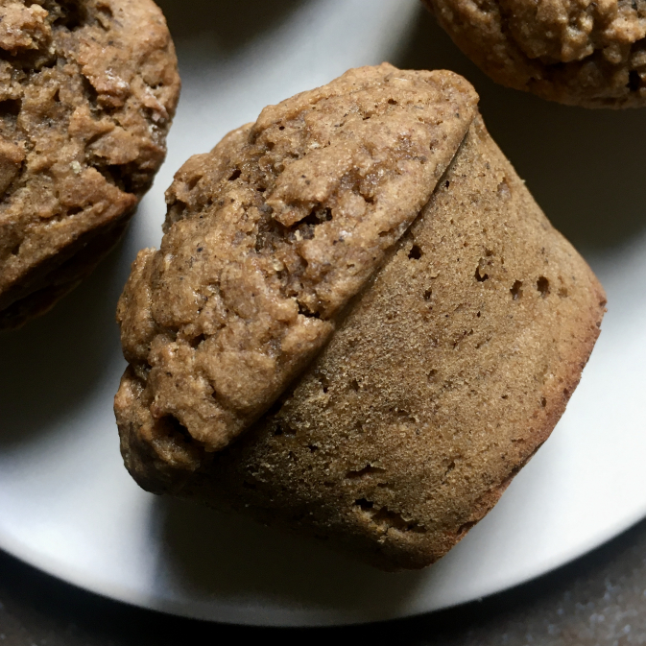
| viewer distance to the muffin crown at [280, 244] | 7 inches |
| the muffin at [351, 322] z-depth | 7 inches |
| depth of the point at [505, 296] | 7 inches |
